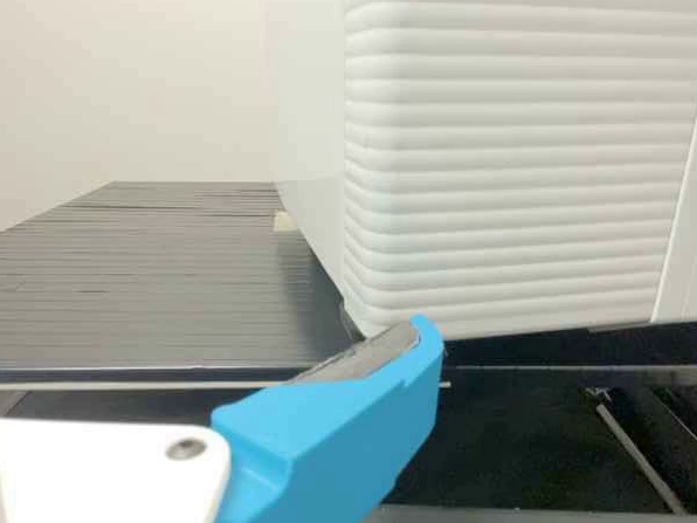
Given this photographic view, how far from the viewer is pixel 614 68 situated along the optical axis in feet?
0.579

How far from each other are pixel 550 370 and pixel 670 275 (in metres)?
0.060

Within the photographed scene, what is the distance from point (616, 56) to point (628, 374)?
130mm

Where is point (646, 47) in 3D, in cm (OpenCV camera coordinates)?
(9.9, -7.1, 17.5)

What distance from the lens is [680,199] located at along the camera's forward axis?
0.197m

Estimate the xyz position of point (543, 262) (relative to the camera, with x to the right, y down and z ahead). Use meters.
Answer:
(0.073, 0.000, 0.199)

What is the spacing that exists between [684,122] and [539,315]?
8.5cm

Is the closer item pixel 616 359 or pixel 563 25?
pixel 563 25

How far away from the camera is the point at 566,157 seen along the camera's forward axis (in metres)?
0.185

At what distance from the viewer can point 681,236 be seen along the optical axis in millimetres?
202

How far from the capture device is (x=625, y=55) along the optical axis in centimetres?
17.6

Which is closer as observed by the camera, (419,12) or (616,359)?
(419,12)

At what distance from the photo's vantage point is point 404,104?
0.171m

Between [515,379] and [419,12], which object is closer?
[419,12]

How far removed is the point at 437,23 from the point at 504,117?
0.038 meters

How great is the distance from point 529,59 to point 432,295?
0.086 m

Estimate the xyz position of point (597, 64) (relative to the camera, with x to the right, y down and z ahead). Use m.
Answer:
(0.082, -0.065, 0.176)

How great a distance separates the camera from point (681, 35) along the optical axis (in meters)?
0.175

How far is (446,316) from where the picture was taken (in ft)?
0.653

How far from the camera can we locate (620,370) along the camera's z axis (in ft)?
0.736

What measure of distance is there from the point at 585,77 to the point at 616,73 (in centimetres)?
1.1
